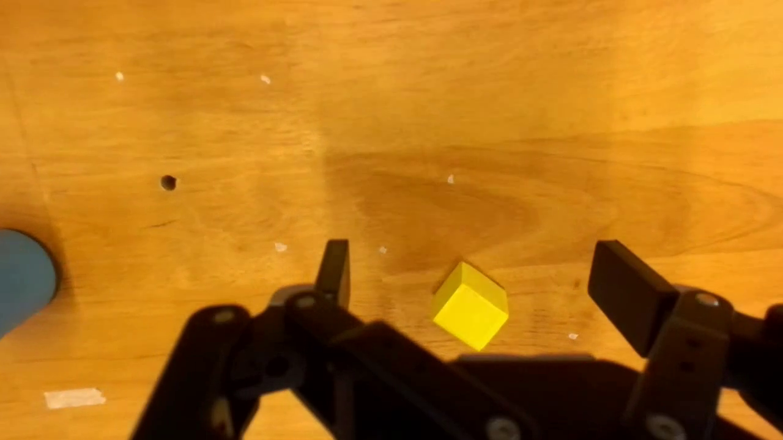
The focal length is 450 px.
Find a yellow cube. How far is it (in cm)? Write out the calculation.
Location: (470, 308)
Edges: (441, 284), (500, 328)
Apparent span = √((500 - 441)² + (328 - 284)²) = 74 px
Actual span ≈ 4.1 cm
Distance = focal length × actual span / apparent span = 450 × 4.1 / 74 = 24.9 cm
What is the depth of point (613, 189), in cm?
25.7
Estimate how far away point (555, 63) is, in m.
0.24
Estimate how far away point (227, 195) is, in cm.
26.6
